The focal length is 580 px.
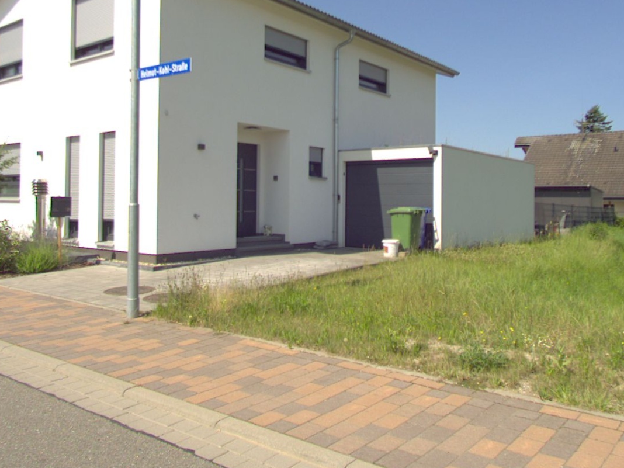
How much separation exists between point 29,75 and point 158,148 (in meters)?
5.45

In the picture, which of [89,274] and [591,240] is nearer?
[89,274]

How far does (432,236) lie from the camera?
44.5 feet

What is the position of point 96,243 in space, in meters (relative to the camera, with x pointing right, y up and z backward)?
(-4.48, -0.20, -12.03)

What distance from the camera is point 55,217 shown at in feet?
42.9

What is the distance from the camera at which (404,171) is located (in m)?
14.3

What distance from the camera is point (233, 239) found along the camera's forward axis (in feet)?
40.7

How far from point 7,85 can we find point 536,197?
16.0m

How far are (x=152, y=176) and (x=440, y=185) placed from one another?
6.61 metres

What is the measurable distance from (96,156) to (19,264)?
2.69 m

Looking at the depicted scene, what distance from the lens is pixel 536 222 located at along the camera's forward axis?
1931 cm

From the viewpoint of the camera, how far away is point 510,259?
12.5 meters

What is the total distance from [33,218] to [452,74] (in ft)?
45.4

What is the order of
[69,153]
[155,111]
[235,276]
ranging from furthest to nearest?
1. [69,153]
2. [155,111]
3. [235,276]

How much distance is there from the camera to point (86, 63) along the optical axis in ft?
39.8

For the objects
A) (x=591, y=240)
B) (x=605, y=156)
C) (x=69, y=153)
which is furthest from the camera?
(x=605, y=156)

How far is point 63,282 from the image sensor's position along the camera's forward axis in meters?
9.42

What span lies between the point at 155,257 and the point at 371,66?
920 cm

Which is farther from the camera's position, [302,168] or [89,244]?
[302,168]

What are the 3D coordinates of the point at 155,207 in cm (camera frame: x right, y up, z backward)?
(-293, 49, -1082)

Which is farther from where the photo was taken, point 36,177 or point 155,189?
point 36,177

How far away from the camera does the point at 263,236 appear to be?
14.2m

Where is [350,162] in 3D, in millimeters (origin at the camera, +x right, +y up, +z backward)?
(989, 1827, -15113)
